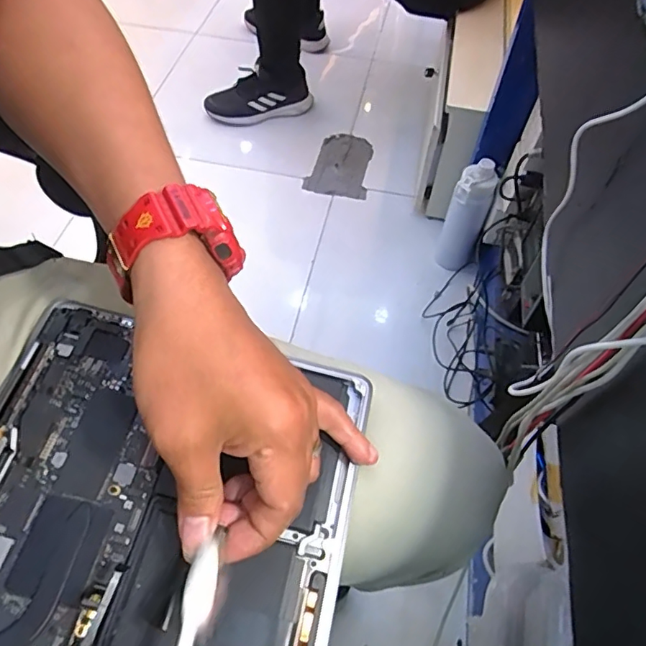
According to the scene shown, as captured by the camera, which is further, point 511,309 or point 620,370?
point 511,309

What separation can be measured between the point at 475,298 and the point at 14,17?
0.882 metres

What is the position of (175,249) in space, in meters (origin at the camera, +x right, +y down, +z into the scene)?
(-0.073, -0.036, 0.251)

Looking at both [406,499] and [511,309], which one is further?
[511,309]

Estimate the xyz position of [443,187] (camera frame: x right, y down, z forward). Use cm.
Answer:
(29.2, -32.8, 123.0)

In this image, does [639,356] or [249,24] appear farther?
[249,24]

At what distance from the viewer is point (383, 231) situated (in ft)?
4.367

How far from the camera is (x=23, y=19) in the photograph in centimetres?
28.5

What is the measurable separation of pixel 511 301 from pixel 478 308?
68mm

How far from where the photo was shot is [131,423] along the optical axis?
11.57 inches

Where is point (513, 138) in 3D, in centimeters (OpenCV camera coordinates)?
(37.3, -36.0, 99.2)

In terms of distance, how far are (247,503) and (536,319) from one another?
2.224ft

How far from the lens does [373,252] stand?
4.353 ft

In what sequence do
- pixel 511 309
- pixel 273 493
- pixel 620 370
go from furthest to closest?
1. pixel 511 309
2. pixel 620 370
3. pixel 273 493

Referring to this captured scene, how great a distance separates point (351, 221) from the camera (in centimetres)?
136.4

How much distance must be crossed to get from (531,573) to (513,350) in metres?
0.441

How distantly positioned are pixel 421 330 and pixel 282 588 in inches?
36.50

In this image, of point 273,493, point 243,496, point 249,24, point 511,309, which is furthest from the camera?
point 249,24

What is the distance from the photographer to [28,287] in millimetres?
352

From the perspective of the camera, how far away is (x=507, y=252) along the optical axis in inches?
41.14

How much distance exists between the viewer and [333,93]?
64.35 inches

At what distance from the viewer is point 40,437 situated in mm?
283

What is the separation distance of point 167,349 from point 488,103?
0.991 m
